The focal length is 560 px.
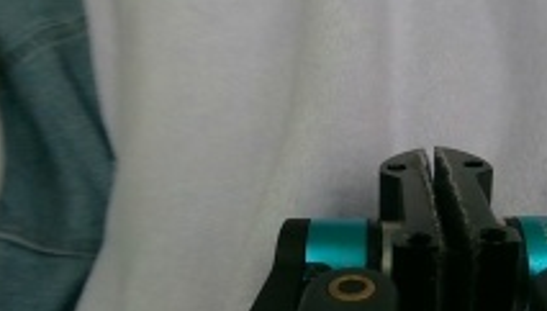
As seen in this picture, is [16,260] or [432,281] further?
[16,260]

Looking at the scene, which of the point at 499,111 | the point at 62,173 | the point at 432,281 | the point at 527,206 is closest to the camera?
the point at 432,281

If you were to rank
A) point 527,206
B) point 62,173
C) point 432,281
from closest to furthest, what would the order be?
point 432,281, point 527,206, point 62,173

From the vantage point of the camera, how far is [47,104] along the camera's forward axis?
31.0cm

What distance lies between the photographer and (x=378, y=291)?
0.070 m

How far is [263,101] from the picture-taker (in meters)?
0.171

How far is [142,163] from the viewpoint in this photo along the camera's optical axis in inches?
6.95

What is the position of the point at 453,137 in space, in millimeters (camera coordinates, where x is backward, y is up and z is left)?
(-143, 5, -48)

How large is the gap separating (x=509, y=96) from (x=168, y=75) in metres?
0.104

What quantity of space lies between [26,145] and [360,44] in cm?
19.7

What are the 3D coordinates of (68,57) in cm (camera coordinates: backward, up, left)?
(-32.1, 5.1, 10.6)

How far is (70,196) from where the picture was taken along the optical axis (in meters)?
0.288

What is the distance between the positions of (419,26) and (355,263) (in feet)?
0.332

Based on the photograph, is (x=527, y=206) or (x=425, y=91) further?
(x=425, y=91)

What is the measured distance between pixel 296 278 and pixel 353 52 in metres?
0.092

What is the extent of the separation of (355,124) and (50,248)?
172 mm

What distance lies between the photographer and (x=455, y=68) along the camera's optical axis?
0.157 metres

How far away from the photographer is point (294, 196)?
14.3 cm

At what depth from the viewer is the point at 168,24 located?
0.621 ft

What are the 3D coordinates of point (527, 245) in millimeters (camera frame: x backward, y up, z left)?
(-79, -14, -38)

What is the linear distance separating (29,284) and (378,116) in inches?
6.76

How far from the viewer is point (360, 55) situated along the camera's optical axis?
16.0 centimetres
